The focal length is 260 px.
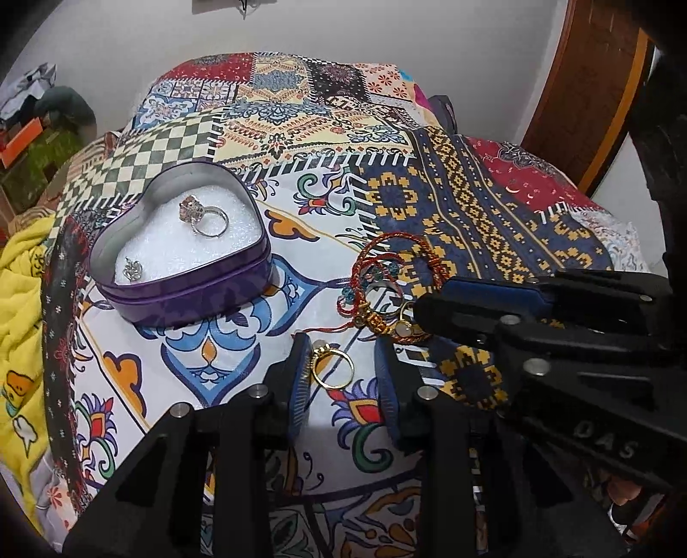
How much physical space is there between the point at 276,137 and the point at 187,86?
1.508ft

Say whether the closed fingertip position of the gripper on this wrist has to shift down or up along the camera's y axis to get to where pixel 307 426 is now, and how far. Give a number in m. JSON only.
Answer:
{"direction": "down", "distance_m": 0.025}

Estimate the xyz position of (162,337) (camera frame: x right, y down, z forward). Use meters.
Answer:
(-0.087, 0.029, 0.101)

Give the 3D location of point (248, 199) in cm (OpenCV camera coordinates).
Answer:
(-4.8, -3.9, 12.3)

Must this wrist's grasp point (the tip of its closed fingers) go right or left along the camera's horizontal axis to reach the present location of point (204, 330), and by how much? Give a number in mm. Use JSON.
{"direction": "left", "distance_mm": 66}

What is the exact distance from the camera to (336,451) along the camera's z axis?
8.6 centimetres

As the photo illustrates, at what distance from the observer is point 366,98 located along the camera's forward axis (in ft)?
1.712

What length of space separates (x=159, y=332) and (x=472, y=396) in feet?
0.504

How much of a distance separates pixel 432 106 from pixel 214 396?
1632mm

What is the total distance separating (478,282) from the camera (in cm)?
12.0

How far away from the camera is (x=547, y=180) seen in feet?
0.642

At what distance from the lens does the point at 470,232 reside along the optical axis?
183 millimetres

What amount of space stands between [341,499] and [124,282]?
13.3 centimetres

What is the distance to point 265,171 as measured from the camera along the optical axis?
18.6 cm

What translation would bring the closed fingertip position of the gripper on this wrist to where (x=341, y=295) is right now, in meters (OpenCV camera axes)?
(-0.002, -0.025, 0.005)

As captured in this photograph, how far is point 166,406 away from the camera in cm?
8.1

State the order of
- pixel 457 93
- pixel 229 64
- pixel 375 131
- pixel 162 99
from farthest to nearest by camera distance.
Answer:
pixel 457 93 → pixel 229 64 → pixel 162 99 → pixel 375 131

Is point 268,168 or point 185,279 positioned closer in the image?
point 185,279

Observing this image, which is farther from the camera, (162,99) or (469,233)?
(162,99)

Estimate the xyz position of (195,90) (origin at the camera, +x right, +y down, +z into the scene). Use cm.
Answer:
(-32.3, -40.1, 39.5)

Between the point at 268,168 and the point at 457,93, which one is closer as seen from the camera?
the point at 268,168

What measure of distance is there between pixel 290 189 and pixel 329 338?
118 mm

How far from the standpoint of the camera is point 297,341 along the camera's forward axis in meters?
0.109

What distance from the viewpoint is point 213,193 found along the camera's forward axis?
136mm

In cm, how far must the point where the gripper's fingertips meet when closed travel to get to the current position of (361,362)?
1.8

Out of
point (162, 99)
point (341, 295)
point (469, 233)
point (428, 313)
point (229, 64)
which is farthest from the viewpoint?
point (229, 64)

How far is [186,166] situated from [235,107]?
14.6 centimetres
